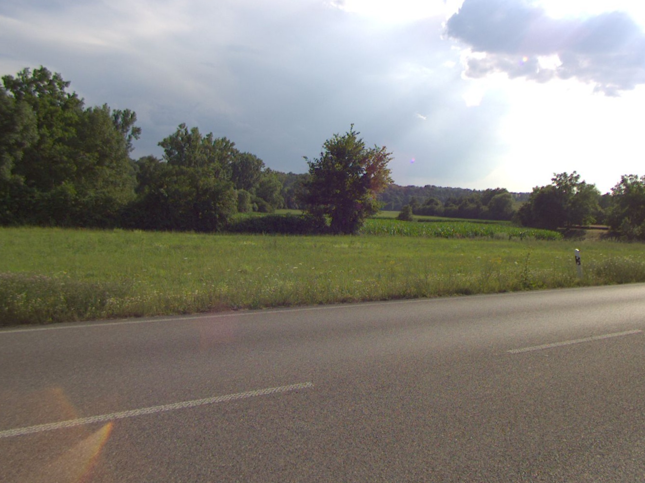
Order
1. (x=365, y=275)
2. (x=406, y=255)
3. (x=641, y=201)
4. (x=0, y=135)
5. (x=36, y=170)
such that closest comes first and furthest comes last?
(x=365, y=275), (x=406, y=255), (x=0, y=135), (x=36, y=170), (x=641, y=201)

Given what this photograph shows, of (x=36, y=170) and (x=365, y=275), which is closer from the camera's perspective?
(x=365, y=275)

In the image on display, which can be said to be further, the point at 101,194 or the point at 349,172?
the point at 349,172

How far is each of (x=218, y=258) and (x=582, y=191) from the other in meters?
75.7

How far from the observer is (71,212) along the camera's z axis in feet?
118

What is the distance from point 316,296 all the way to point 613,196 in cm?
7805

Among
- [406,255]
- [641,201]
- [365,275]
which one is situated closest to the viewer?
[365,275]

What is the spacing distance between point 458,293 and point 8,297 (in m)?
8.62

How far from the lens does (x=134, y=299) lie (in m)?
7.97

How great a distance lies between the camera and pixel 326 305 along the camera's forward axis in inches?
346

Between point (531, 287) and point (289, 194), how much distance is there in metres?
34.7

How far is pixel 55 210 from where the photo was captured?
35.7m

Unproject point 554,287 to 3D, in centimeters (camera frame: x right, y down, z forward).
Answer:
(613, 115, 1265)

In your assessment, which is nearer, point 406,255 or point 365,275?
point 365,275

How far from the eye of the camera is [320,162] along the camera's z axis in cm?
4400

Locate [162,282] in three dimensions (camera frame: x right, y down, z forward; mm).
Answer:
(-3095, 760, 9325)

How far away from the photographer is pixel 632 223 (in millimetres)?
70508

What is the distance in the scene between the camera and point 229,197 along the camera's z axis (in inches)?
1568

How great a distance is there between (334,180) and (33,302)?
39.8m

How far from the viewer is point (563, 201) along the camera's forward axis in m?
72.9

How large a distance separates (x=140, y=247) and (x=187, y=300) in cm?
972

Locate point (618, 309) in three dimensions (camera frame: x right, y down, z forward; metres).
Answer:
(5.73, 1.26, 9.27)

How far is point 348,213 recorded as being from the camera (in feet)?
142
